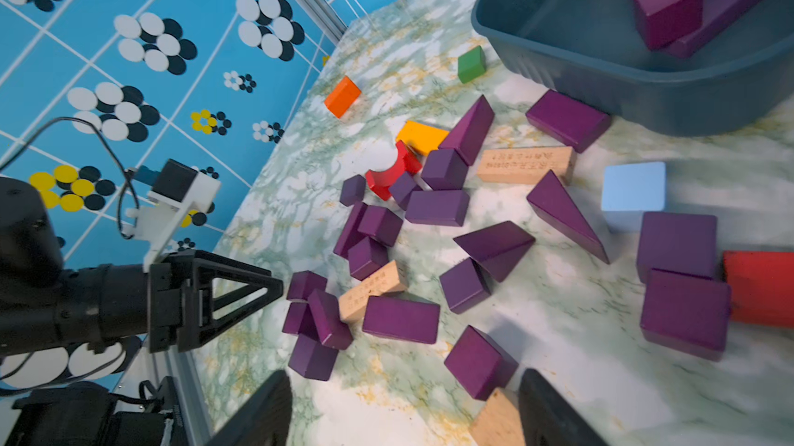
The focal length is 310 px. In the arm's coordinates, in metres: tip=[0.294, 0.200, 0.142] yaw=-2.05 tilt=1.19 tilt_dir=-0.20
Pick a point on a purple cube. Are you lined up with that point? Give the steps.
Purple cube: pixel (685, 313)
Where the gripper would land if lowered vertically: (526, 421)
Gap right in the image ≈ 0.089 m
Gap up in the image ≈ 0.035 m
Image right, in the arm's axes = (cos(yaw), sin(yaw)) = (cos(-2.05), sin(-2.05)) = (-0.461, -0.887)
Image up, in the arm's axes = (-sin(yaw), cos(yaw)) = (0.887, -0.461)
Move = gap right · image right + gap up · image up = 0.089 · (-0.461, -0.887) + 0.035 · (0.887, -0.461) = (-0.010, -0.095) m
New position = tip + move = (0.294, 0.200) + (-0.010, -0.095) = (0.284, 0.105) m
Length of the move = √((-0.010)² + (-0.095)²) = 0.096 m
Lined up (within 0.02 m)? 0.096 ≥ 0.02, so no
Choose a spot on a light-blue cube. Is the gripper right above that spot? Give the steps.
Light-blue cube: pixel (633, 194)
Where the gripper would land if lowered vertically: (526, 421)
Gap right in the image ≈ 0.092 m
Gap up in the image ≈ 0.098 m
Image right, in the arm's axes = (cos(yaw), sin(yaw)) = (cos(-2.05), sin(-2.05)) = (-0.461, -0.887)
Image up, in the arm's axes = (-sin(yaw), cos(yaw)) = (0.887, -0.461)
Move = gap right · image right + gap up · image up = 0.092 · (-0.461, -0.887) + 0.098 · (0.887, -0.461) = (0.045, -0.127) m
New position = tip + move = (0.294, 0.200) + (0.045, -0.127) = (0.339, 0.073) m
Length of the move = √(0.045² + (-0.127)²) = 0.135 m
Lined up (within 0.02 m)? 0.135 ≥ 0.02, so no
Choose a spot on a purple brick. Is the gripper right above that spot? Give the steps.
Purple brick: pixel (482, 367)
Where the gripper would land if lowered vertically: (526, 421)
Gap right in the image ≈ -0.012 m
Gap up in the image ≈ 0.024 m
Image right, in the arm's axes = (cos(yaw), sin(yaw)) = (cos(-2.05), sin(-2.05)) = (-0.461, -0.887)
Image up, in the arm's axes = (-sin(yaw), cos(yaw)) = (0.887, -0.461)
Move = gap right · image right + gap up · image up = -0.012 · (-0.461, -0.887) + 0.024 · (0.887, -0.461) = (0.027, 0.000) m
New position = tip + move = (0.294, 0.200) + (0.027, 0.000) = (0.321, 0.200) m
Length of the move = √(0.027² + 0.000²) = 0.027 m
Lined up (within 0.02 m)? 0.027 ≥ 0.02, so no
